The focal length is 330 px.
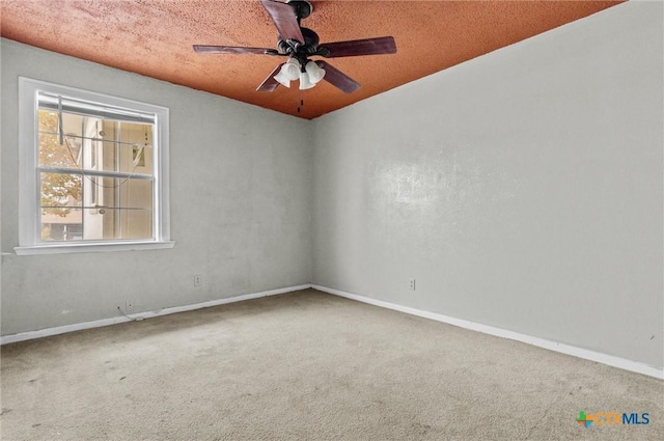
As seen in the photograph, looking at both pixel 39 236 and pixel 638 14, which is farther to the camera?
pixel 39 236

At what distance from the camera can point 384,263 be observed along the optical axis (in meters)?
4.14

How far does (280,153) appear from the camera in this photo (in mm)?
4863

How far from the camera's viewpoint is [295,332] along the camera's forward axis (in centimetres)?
318

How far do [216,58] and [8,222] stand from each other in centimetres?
233

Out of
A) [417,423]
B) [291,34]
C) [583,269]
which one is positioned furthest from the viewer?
[583,269]

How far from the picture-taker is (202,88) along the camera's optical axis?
4.01 meters

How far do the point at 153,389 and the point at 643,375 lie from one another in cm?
328

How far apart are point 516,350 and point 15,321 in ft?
14.0

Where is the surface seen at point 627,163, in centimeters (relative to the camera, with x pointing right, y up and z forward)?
(212, 41, 240)

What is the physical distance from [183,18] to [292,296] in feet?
11.2

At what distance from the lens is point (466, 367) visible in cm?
242

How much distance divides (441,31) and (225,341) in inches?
126

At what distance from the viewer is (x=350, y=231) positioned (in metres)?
4.58

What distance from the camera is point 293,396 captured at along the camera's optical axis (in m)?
2.02

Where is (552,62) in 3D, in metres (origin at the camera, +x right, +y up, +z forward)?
(1.83, 1.31, 2.76)

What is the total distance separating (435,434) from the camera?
1.67m

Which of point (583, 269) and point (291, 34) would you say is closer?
point (291, 34)

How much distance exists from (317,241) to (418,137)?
2183 mm

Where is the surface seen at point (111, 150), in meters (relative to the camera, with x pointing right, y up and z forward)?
(-2.36, 0.74, 3.57)

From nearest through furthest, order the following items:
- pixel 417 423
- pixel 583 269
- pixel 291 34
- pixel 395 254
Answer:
pixel 417 423 → pixel 291 34 → pixel 583 269 → pixel 395 254

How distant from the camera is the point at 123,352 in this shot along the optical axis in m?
2.68
